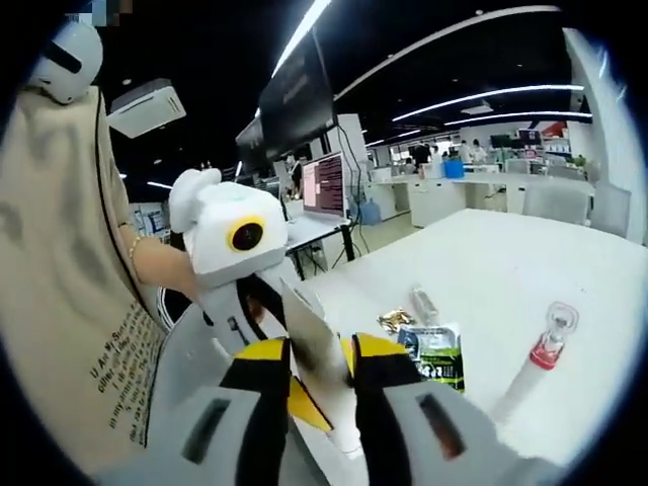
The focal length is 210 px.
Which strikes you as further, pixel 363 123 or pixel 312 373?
pixel 363 123

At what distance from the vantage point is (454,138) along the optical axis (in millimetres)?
4389

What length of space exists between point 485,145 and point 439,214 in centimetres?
331.6

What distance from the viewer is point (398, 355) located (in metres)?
0.08

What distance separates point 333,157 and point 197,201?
64.5cm

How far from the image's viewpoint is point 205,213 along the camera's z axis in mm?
115

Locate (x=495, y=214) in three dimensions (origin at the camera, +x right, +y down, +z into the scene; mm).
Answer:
(867, -142, 796)

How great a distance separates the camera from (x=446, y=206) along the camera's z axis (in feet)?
7.91

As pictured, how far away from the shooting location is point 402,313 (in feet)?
1.33

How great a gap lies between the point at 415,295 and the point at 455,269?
182 mm

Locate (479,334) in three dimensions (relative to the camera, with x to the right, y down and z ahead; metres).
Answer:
(0.278, 0.163, 0.274)

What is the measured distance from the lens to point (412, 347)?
305mm

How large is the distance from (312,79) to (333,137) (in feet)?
14.74

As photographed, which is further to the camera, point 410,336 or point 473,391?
point 410,336

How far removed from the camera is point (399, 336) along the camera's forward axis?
343 millimetres

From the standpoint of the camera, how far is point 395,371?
0.239 feet

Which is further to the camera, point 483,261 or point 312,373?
point 483,261

